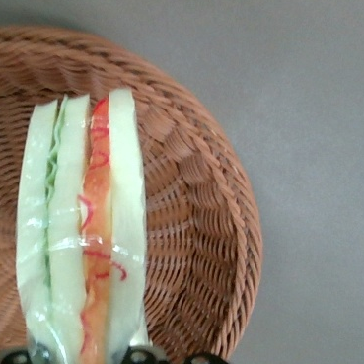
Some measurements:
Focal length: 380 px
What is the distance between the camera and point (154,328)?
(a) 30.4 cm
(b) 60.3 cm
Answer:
(a)
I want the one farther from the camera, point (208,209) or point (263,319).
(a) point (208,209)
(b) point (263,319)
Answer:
(b)
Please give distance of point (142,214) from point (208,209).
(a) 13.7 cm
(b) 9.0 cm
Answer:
(a)
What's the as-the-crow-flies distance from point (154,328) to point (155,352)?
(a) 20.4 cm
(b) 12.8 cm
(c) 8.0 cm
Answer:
(a)
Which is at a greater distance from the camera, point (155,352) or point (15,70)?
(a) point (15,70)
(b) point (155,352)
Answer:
(a)
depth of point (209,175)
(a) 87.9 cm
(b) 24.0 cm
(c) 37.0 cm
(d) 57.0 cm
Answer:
(b)
